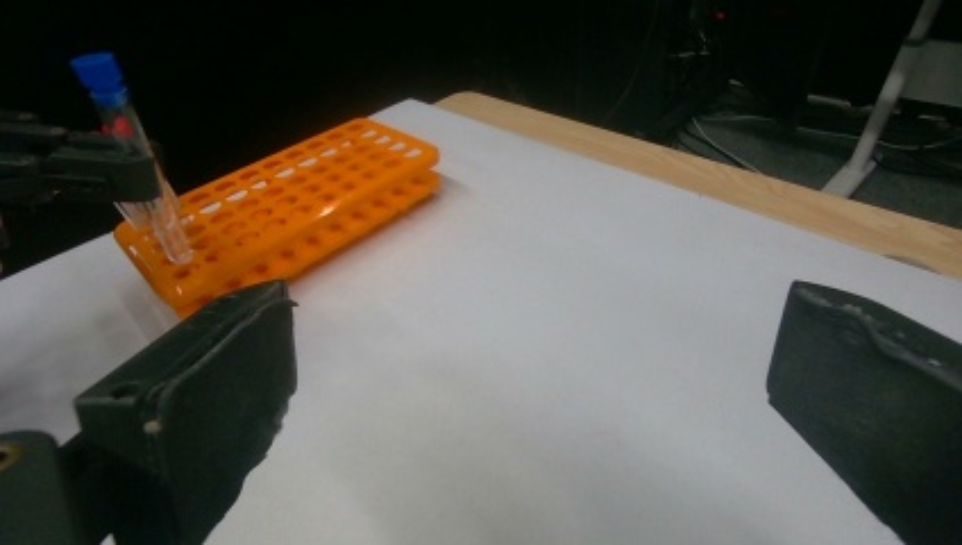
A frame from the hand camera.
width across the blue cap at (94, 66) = 16 mm.
